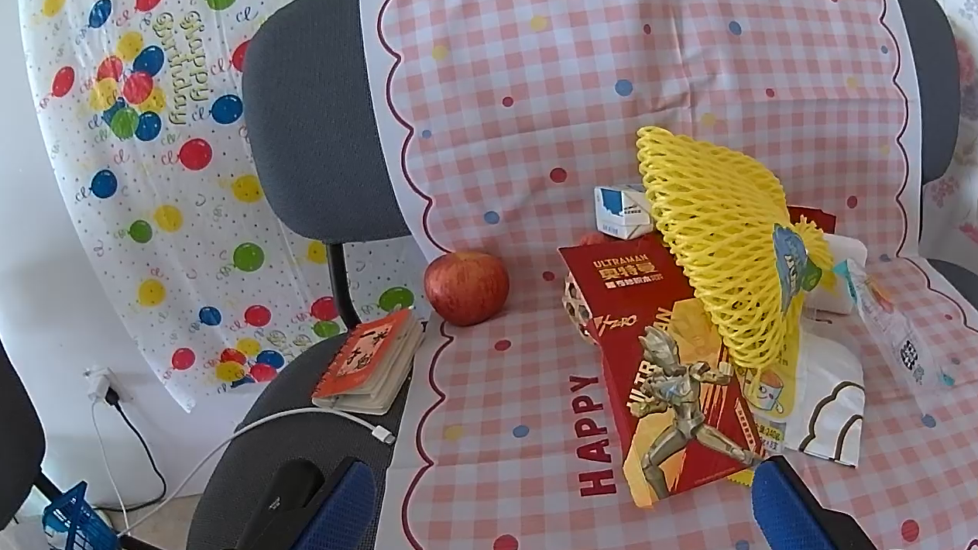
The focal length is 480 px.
Which is it in the photo: is the white paper bag at 828,407 to the left or to the right of the small orange book? -> right
Based on the image, is the red apple less than 4 centimetres across? Write 1 for yes and 0 for no. -> 0
Imagine the robot picked up the red apple and placed it at the red Ultraman box at 665,376. Would it have moved the object closer to the camera or farther from the camera? -> closer
The red Ultraman box at 665,376 is the destination. Which way should the white paper bag at 828,407 be pushed: left or right? -> left
The red apple is fixed in place; which horizontal direction should the red Ultraman box at 665,376 be shifted to reach it? -> left
In the image, does the white paper bag at 828,407 appear up or down from the red apple? -> down
Down or up in the picture: which way must the red apple go to end up at the red Ultraman box at 665,376? -> down
